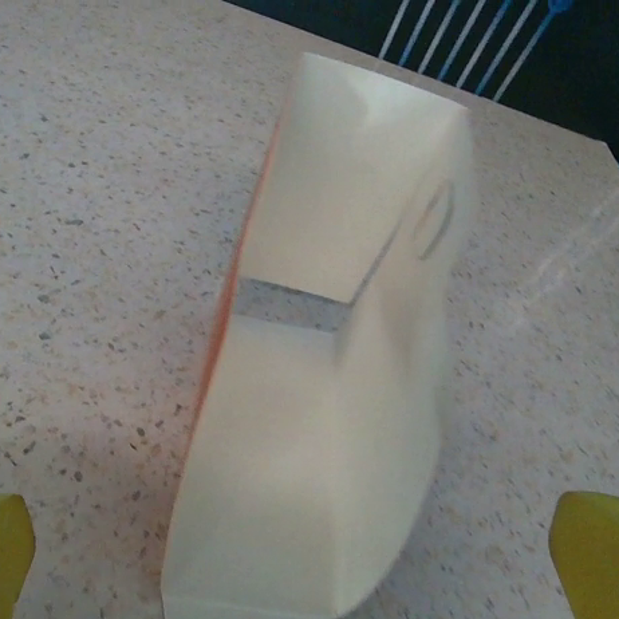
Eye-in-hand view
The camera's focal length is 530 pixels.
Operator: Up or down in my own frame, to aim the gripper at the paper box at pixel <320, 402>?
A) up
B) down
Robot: B)
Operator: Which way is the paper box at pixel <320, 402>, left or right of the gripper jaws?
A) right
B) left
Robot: A)
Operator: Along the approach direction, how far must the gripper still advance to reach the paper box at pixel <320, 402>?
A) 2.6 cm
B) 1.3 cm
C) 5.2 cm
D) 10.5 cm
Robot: D)
